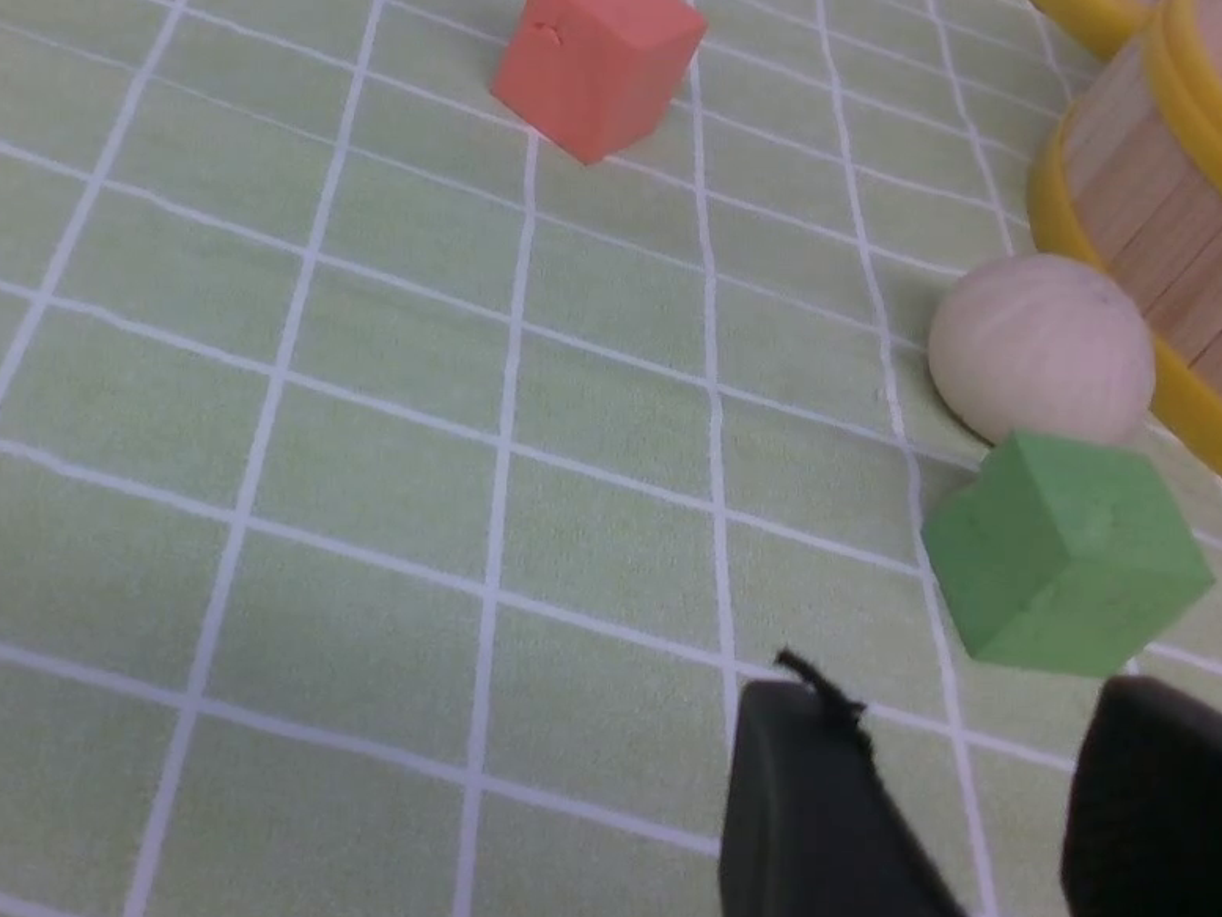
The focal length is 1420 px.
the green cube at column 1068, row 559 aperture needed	2.1 in
